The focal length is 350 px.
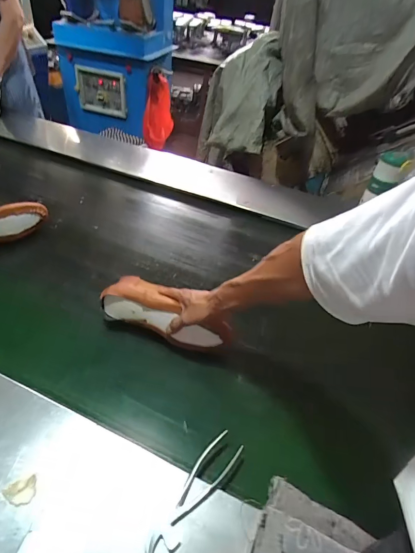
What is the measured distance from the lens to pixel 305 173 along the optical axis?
4.745ft

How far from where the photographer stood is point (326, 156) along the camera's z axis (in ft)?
4.810

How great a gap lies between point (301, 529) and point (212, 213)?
0.837m

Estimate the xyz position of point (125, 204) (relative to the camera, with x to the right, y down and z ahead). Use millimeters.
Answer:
(-270, -239, 1115)

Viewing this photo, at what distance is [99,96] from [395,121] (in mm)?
1794

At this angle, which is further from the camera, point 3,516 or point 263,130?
point 263,130

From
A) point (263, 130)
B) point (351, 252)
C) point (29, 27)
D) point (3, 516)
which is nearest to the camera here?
point (351, 252)

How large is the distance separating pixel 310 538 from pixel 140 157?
4.223ft

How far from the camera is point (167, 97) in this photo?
89.79 inches

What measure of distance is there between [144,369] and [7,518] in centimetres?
29.7

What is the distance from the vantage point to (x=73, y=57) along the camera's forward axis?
81.61 inches

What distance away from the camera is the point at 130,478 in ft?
1.768

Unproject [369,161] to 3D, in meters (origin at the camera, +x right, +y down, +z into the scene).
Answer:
(0.619, -0.444, 1.326)

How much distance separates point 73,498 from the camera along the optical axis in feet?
1.682

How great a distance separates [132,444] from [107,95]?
2178 millimetres

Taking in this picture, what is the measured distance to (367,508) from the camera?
1.717 ft

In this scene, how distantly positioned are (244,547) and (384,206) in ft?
1.567

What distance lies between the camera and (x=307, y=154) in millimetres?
1361

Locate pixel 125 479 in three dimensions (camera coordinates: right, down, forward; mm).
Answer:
(-125, 306, 538)

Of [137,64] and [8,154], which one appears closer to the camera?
[8,154]

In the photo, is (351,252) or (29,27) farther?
(29,27)

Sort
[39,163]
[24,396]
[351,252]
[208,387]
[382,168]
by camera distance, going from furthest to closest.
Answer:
[39,163], [382,168], [208,387], [24,396], [351,252]

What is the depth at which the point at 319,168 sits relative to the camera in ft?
5.051
